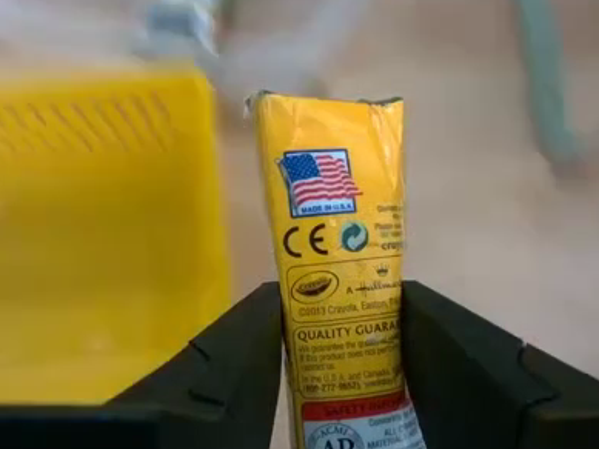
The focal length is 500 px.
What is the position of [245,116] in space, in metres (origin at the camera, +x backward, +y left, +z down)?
(-0.217, 0.024, -0.048)

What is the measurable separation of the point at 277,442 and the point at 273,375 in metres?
0.139

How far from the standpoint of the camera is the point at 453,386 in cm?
7.9

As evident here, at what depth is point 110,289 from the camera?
20.9 centimetres

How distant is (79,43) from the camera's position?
21.7 cm

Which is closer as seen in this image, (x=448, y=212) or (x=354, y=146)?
(x=354, y=146)

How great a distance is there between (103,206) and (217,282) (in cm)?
7.4

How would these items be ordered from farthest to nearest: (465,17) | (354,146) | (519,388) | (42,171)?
(465,17) > (42,171) > (354,146) > (519,388)

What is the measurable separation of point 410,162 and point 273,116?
0.130m

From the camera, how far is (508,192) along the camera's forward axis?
8.80 inches

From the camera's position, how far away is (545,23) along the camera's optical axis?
0.230 meters

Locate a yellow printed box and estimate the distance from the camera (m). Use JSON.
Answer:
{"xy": [339, 239], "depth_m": 0.100}

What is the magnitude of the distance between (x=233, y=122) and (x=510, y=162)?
0.126 metres

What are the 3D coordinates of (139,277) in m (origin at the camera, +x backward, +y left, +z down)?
(-0.210, 0.068, 0.022)

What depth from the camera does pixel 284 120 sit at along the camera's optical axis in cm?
10.3

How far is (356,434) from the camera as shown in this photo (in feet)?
0.316

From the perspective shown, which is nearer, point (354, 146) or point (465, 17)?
point (354, 146)

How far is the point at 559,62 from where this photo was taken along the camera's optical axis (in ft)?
0.752
